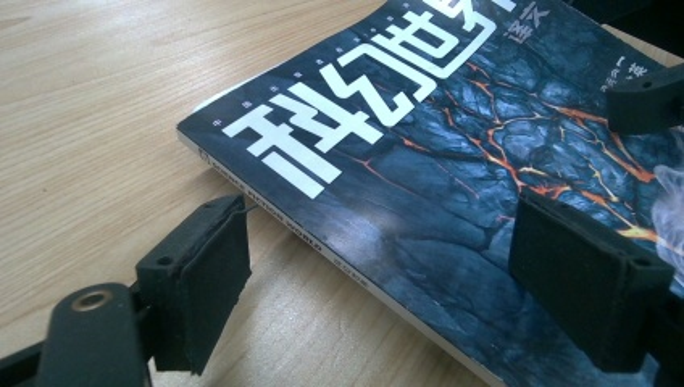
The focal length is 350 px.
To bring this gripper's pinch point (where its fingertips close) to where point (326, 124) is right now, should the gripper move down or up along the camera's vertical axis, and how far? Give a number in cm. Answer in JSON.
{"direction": "up", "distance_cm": 3.0}

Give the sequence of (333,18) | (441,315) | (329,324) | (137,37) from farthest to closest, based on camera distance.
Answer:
(333,18), (137,37), (329,324), (441,315)

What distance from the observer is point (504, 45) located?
0.169m

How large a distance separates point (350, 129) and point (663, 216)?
11.2 cm

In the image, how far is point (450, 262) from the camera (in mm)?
97

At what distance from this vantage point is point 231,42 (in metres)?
0.185

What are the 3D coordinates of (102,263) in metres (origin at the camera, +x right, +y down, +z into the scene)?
(-0.075, 0.022, 0.109)

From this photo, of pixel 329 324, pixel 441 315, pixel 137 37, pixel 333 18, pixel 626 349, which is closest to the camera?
pixel 626 349

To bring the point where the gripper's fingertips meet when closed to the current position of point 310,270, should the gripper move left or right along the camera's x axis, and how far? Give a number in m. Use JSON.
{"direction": "left", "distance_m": 0.021}

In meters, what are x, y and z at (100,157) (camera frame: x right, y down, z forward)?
(-0.091, -0.013, 0.131)

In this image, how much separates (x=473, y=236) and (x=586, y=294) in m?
0.039

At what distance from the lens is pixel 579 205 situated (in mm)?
116

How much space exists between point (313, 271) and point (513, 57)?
0.137 m

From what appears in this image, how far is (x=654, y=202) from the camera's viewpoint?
0.123 metres

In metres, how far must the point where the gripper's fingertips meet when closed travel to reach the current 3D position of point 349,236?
0.018

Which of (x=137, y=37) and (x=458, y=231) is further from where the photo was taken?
(x=137, y=37)

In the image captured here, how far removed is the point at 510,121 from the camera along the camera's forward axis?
0.139 m

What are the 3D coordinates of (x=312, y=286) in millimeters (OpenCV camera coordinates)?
(-10, 31, 114)

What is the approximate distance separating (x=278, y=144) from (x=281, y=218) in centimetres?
2.6

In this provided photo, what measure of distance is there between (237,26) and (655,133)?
20.9cm

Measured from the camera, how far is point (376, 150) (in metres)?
0.118

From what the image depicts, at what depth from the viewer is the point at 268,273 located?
0.377 feet

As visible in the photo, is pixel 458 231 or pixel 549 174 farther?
pixel 549 174

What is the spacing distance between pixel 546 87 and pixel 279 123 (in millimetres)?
121

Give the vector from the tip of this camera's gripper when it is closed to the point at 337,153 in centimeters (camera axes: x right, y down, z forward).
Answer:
(-1.2, -1.9, 0.2)

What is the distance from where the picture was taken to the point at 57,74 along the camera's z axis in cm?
15.4
